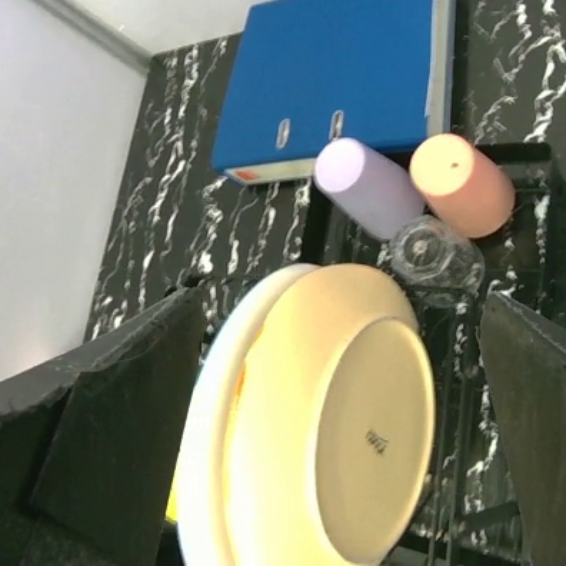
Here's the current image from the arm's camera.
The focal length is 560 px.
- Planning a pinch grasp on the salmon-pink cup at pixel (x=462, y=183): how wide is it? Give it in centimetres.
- around 8 cm
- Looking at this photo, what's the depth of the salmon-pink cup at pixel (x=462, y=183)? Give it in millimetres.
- around 508 mm
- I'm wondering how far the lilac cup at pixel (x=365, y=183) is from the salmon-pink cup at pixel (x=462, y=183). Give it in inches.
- around 4 in
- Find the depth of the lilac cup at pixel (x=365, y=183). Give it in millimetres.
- around 569 mm
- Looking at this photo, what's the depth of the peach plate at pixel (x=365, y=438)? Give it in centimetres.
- around 31 cm
